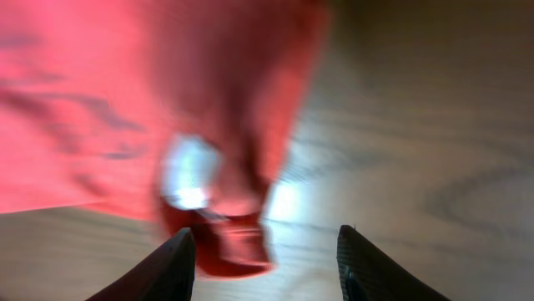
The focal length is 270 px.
Q1. To reach the fabric at (128, 72), how far do I go left or right, up or down, forward or back? [cm]
A1. Should be 8.0 centimetres to the left, 4.7 centimetres up and 9.0 centimetres forward.

